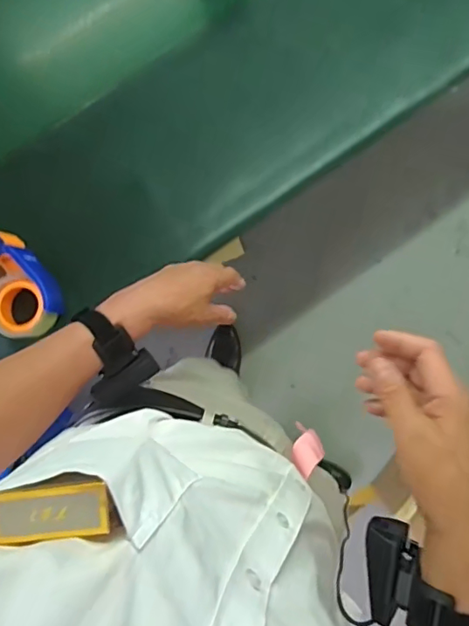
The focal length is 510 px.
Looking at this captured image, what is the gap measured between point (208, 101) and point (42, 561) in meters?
0.734

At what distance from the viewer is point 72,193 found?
2.725ft

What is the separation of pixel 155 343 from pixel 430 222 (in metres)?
0.836

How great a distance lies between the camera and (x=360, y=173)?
1.208m

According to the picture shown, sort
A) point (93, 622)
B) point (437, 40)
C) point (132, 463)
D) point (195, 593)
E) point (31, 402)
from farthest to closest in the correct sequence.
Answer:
point (437, 40), point (31, 402), point (132, 463), point (195, 593), point (93, 622)

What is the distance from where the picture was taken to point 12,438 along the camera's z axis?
17.36 inches

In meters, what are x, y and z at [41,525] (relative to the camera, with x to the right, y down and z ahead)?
(-0.089, 0.096, 0.251)

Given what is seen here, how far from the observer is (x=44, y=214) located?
0.830m

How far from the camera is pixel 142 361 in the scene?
1.811 feet

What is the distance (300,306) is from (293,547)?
3.384 ft

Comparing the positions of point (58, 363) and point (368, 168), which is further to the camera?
point (368, 168)

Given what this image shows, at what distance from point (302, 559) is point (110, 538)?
0.180 meters

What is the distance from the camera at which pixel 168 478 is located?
0.312 meters

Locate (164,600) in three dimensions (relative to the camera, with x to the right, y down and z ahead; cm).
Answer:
(-3.1, 12.4, 24.1)

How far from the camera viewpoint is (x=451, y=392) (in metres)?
0.374

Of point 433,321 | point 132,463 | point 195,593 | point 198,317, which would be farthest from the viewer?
point 433,321

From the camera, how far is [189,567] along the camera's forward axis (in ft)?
0.866

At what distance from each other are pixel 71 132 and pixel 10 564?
2.387ft

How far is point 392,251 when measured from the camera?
4.591ft

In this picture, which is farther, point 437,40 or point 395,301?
point 395,301

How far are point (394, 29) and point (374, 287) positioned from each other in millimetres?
744

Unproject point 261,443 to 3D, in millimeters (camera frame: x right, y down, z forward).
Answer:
(26, 119, 500)

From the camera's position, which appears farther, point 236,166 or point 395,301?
point 395,301
